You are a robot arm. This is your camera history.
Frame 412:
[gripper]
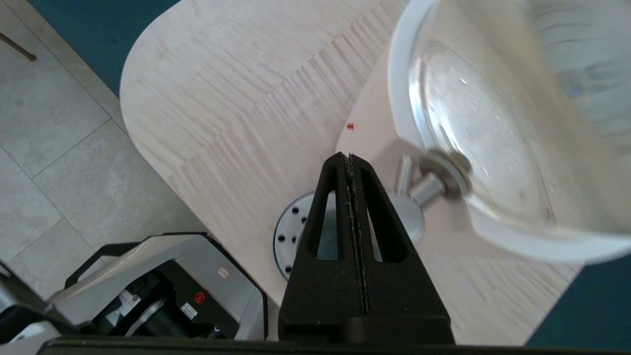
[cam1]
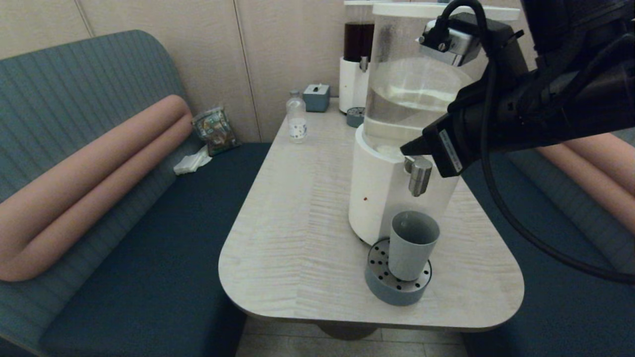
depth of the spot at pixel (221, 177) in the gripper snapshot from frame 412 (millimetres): 404
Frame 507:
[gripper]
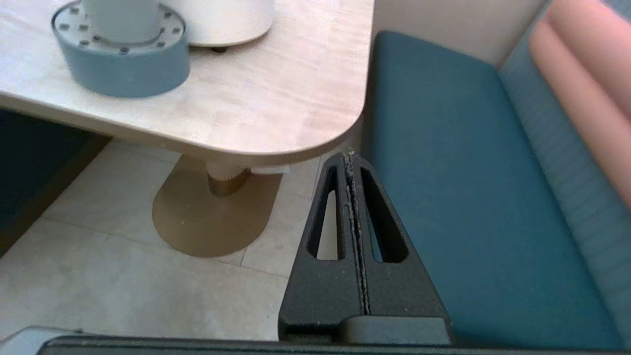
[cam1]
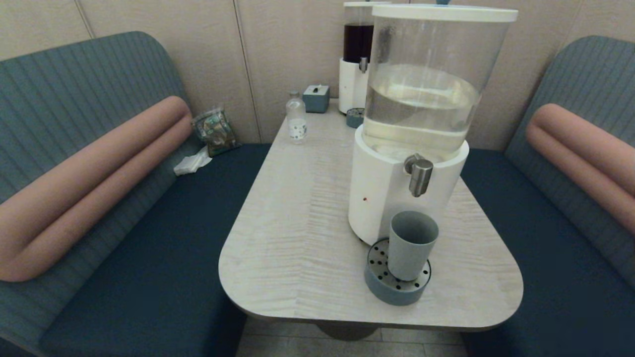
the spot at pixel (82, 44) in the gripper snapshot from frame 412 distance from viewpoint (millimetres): 703
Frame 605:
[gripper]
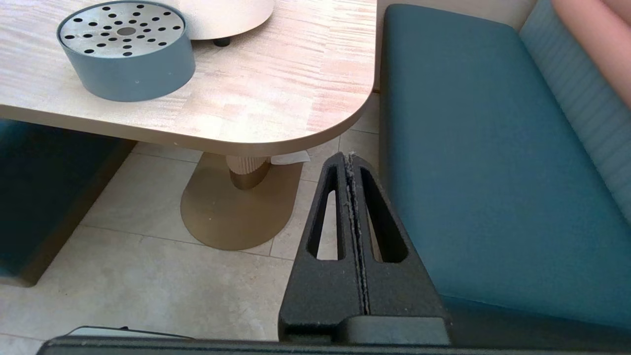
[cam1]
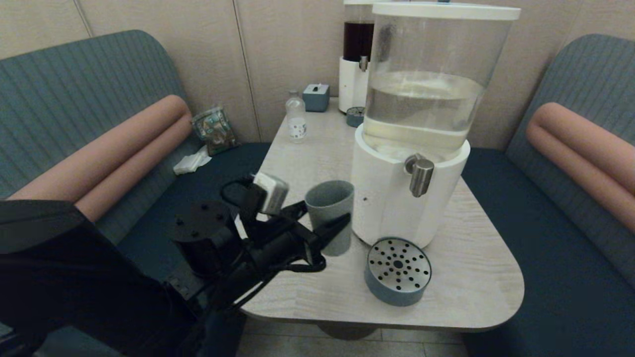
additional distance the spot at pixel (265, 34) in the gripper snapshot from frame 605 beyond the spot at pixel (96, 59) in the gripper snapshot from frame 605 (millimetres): 143
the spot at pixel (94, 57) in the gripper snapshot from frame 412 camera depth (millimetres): 699
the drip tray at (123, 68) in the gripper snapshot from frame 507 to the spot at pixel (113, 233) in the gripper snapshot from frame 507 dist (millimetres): 833
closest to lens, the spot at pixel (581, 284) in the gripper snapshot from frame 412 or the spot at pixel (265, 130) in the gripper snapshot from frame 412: spot at pixel (265, 130) in the gripper snapshot from frame 412
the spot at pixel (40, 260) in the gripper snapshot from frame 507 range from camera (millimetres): 875
